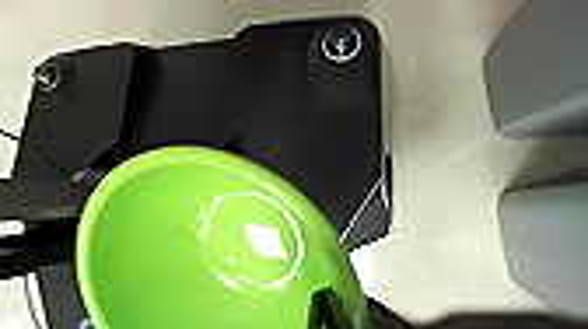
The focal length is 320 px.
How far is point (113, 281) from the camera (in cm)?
14.7
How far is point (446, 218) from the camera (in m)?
0.667
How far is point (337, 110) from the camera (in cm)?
44.0
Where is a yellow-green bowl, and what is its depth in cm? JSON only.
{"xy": [211, 250], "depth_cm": 16.9}
